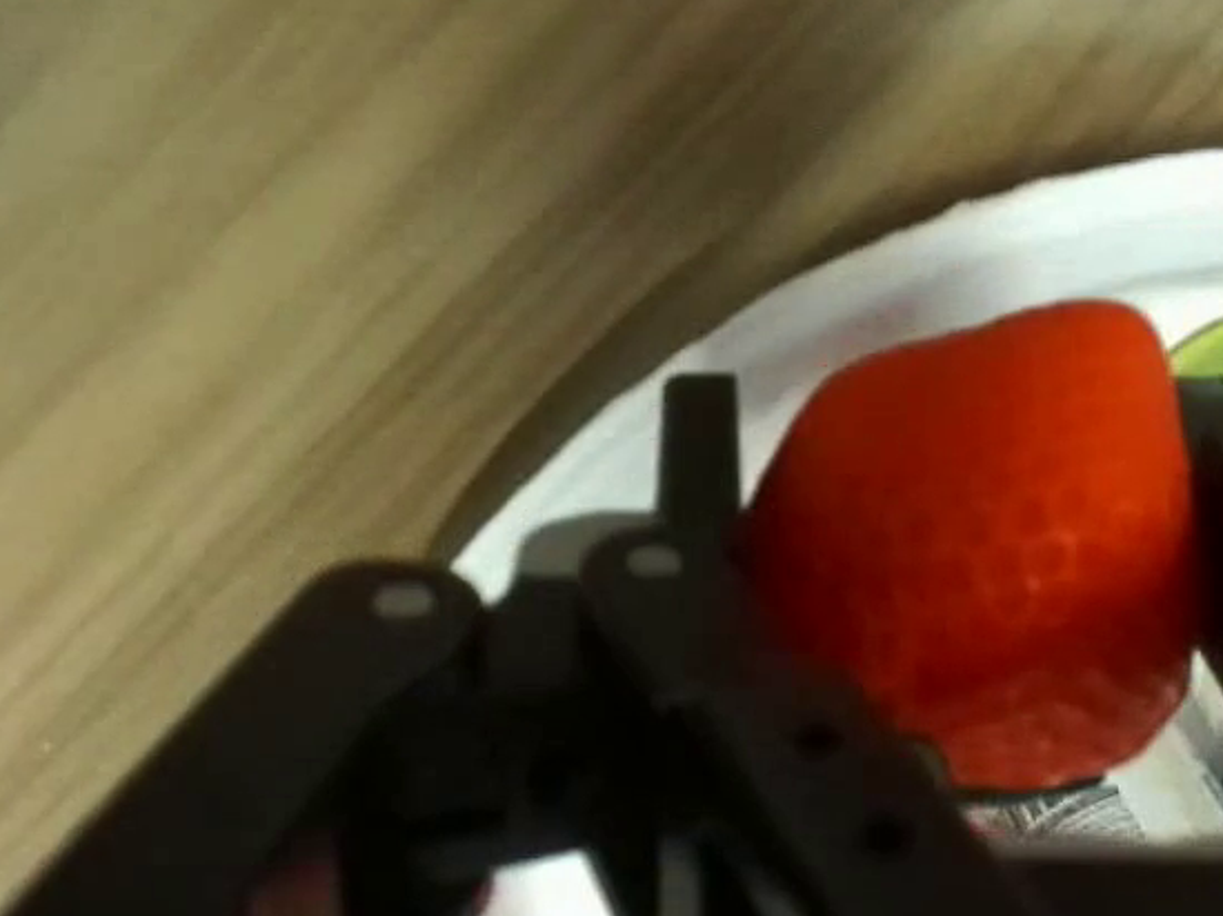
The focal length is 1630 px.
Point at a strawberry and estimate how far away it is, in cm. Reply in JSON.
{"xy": [970, 516], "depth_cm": 14.0}
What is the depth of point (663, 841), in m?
0.105
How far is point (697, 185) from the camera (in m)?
0.195
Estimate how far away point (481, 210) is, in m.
0.190
